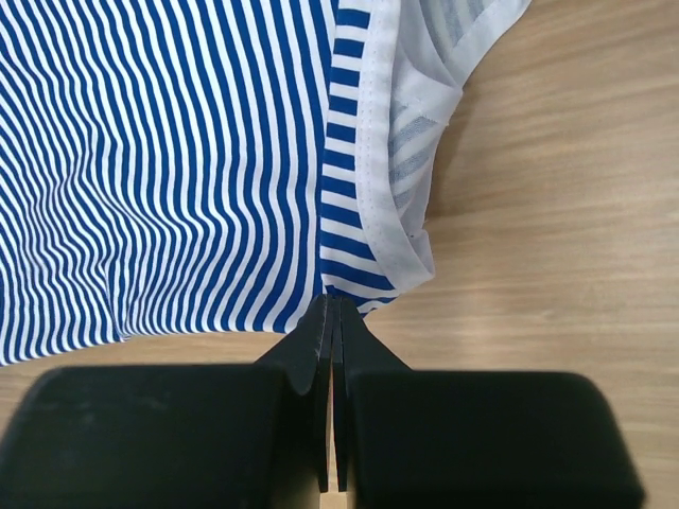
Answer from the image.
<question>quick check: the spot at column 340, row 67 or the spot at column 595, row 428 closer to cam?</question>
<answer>the spot at column 595, row 428</answer>
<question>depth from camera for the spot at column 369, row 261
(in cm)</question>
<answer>15.5 cm</answer>
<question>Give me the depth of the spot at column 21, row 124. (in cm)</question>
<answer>24.9 cm</answer>
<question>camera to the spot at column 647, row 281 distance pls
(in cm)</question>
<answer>15.7 cm</answer>
